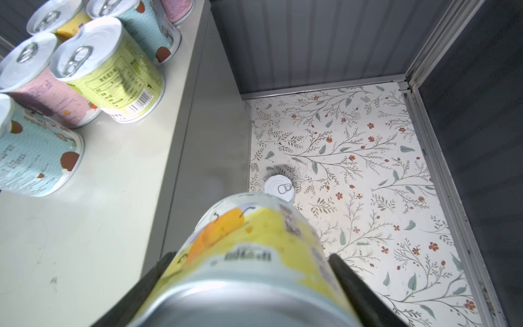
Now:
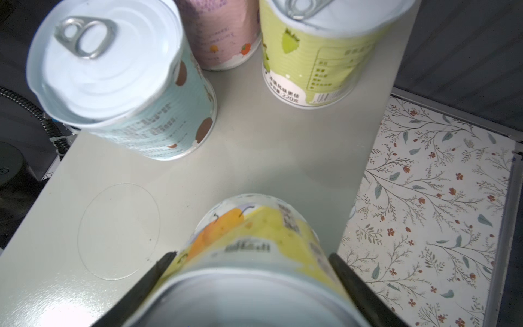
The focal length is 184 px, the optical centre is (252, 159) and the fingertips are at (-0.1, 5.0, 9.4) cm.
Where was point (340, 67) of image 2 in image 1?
[112, 88]
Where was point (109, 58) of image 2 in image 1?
out of view
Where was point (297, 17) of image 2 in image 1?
[68, 75]
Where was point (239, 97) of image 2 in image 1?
[99, 133]
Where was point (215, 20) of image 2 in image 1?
[52, 96]
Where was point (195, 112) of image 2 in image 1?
[48, 148]
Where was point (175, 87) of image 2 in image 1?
[11, 135]
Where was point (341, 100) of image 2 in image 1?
[156, 106]
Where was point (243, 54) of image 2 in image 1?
[94, 108]
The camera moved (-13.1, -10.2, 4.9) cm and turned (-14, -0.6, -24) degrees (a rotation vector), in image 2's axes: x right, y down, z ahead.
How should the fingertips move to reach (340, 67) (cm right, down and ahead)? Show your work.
Match in image 1: (112, 88)
Lens distortion: small
Without the rotation = (112, 88) rotated by (14, 0.6, 24) degrees = (148, -32)
Disparity in x = 148 - 340 = -192 px
Pixels from centre = 148 - 252 = -104 px
Depth = (focal length * move right - pixels from centre * move ahead) / disparity = (184 * (-13.1) - (-104) * 4.9) / (-192) = (-2410.4 - (-509.6)) / (-192) = -1900.8 / (-192) = 9.9 cm
Right of the camera ≈ 4.8 cm
Down from the camera ≈ -4.6 cm
From the fingertips = (right, down, depth) - fingertips = (4.8, -4.6, 9.9) - (-0.1, 5.0, 9.4) = (4.9, -9.6, 0.5) cm
If I closed now, would that point be between the fingertips? no
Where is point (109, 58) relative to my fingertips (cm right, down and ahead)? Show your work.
Match in image 1: out of view, so can't triangulate
Estimated depth ≈ 8.7 cm
Right of the camera ≈ -6.8 cm
Down from the camera ≈ -4.5 cm
From the fingertips = (right, down, depth) - fingertips = (-6.8, -4.5, 8.7) - (-0.1, 5.0, 9.4) = (-6.7, -9.5, -0.7) cm
If I closed now, would that point be between the fingertips? no
